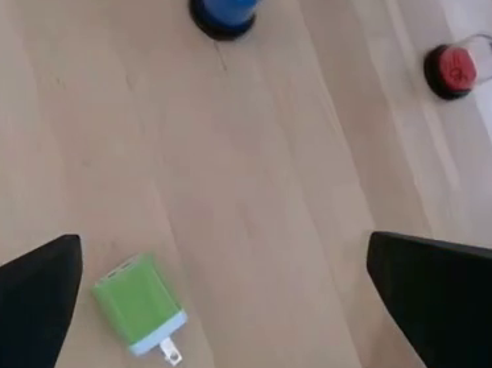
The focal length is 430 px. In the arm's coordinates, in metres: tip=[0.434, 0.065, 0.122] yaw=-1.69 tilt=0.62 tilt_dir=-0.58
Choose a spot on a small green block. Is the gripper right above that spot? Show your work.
Small green block: at (136, 304)
Where the gripper would land: (145, 258)
Gap right in the picture ≈ -0.004 m
Gap up in the picture ≈ -0.022 m
Picture right, in the arm's axes = (cos(yaw), sin(yaw)) = (cos(-1.69), sin(-1.69)) = (-0.119, -0.993)
Picture up, in the arm's axes = (-sin(yaw), cos(yaw)) = (0.993, -0.119)
Move = gap right × picture right + gap up × picture up = -0.004 × (-0.119, -0.993) + (-0.022) × (0.993, -0.119) = (-0.021, 0.007) m
Target = tip + move = (0.434, 0.065) + (-0.021, 0.007) = (0.413, 0.072) m
Length of the move = √((-0.021)² + 0.007²) = 0.022 m
Lined up (within 0.02 m)? 0.022 ≥ 0.02, so no
